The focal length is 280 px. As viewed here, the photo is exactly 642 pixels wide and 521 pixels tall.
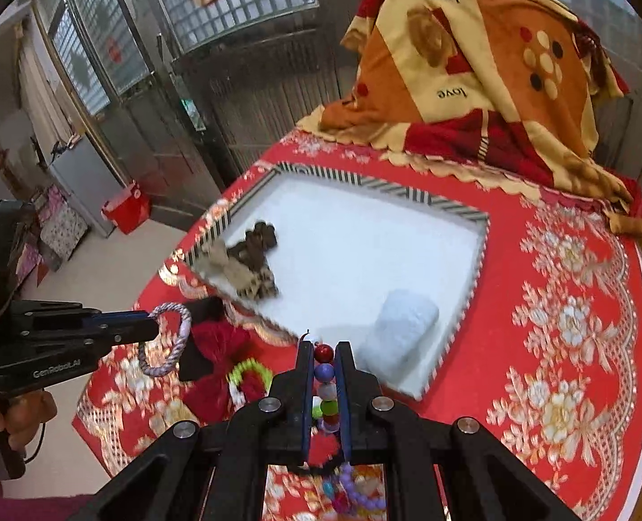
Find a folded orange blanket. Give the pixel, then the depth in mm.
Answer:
[486,74], 345 mm

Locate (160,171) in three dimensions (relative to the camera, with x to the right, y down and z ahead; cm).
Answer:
(-109.1, -62.9, 159.8)

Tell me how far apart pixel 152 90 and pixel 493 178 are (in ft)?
4.176

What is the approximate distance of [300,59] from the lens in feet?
2.192

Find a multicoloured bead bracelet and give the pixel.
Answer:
(325, 381)

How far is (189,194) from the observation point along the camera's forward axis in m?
1.607

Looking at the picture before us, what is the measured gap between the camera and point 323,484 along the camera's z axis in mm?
180

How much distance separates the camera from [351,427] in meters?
0.067

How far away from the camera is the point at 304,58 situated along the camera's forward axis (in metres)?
0.661

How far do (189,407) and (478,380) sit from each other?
0.283m

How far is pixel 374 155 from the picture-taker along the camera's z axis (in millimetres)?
451

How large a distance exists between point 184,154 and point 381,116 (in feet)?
3.598

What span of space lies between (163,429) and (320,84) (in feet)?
2.931

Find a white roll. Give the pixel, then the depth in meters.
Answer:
(400, 325), 0.224 meters

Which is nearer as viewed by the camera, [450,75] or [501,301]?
[501,301]

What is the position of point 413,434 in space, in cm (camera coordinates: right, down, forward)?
(2.4, 4.5, 5.8)

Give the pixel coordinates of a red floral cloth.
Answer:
(561, 320)

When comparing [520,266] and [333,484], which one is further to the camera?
[520,266]

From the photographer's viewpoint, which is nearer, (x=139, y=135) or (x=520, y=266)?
(x=520, y=266)

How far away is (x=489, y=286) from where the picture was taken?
0.267 metres

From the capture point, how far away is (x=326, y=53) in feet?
2.035
